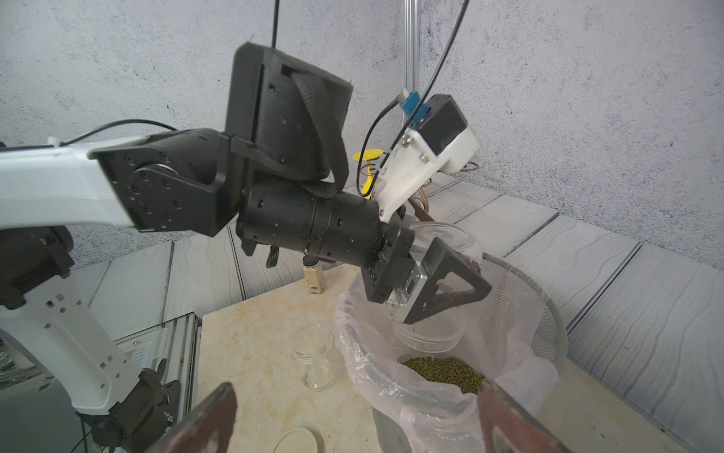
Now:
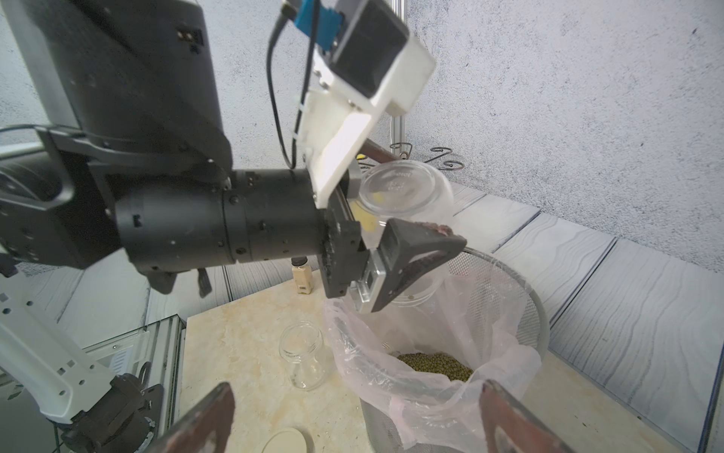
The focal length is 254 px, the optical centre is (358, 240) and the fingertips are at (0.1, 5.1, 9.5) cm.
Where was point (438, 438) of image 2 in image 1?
[450, 450]
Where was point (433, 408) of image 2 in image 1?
[445, 421]
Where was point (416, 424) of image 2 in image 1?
[427, 436]
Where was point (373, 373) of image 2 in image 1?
[384, 383]
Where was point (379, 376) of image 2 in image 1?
[390, 386]
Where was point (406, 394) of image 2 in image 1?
[417, 405]
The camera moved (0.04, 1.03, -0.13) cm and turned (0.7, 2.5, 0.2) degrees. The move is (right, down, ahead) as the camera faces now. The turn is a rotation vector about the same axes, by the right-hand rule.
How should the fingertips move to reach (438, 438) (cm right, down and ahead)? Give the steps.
In image 1: (450, 450)
Lens distortion: small
Corrected for the turn = (450, 450) rotated by (-0.7, -2.5, -0.2) degrees = (439, 452)
Parallax in y = 452 − 438 = 14 px
Pixels from centre = 452 − 240 = 212 px
Depth = (focal length × move down − pixels from centre × move ahead) / parallax = (254 × 1.03 − 212 × (-0.13)) / 14 = (261.62 − (-27.56)) / 14 = 289.18 / 14 = 20.7 cm
Right of the camera ≈ 6.6 cm
Down from the camera ≈ 15.0 cm
From the fingertips = (right, down, depth) − fingertips = (6.6, 15.0, 20.7) − (0.1, 5.1, 9.5) = (6.5, 9.9, 11.2) cm
Is that point where the fingertips would close? no
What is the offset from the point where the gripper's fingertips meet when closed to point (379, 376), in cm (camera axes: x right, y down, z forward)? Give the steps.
In image 1: (390, 386)
Lens distortion: small
Corrected for the turn = (390, 386) rotated by (-0.7, -2.5, -0.2) degrees = (379, 389)
Parallax in y = 389 − 376 = 13 px
Pixels from centre = 389 − 240 = 149 px
Depth = (focal length × move down − pixels from centre × move ahead) / parallax = (254 × 1.03 − 149 × (-0.13)) / 13 = (261.62 − (-19.37)) / 13 = 280.99 / 13 = 21.6 cm
Right of the camera ≈ 1.8 cm
Down from the camera ≈ 10.7 cm
From the fingertips = (right, down, depth) − fingertips = (1.8, 10.7, 21.6) − (0.1, 5.1, 9.5) = (1.7, 5.6, 12.1) cm
Is that point where the fingertips would close? no
